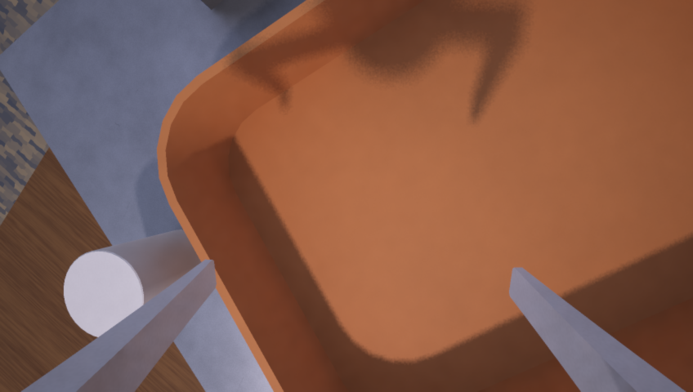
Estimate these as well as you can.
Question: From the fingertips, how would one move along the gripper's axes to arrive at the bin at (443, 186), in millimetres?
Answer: 53 mm right, 10 mm up, 102 mm forward

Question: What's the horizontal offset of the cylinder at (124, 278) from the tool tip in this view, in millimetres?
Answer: 125 mm left

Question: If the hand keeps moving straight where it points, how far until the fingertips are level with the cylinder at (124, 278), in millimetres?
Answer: 43 mm

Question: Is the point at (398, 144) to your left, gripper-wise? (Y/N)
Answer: N

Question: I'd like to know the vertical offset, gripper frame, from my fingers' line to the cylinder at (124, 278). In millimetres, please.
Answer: 29 mm down

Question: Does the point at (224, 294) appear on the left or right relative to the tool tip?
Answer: Left

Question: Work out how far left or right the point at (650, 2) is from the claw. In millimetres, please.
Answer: 166 mm right

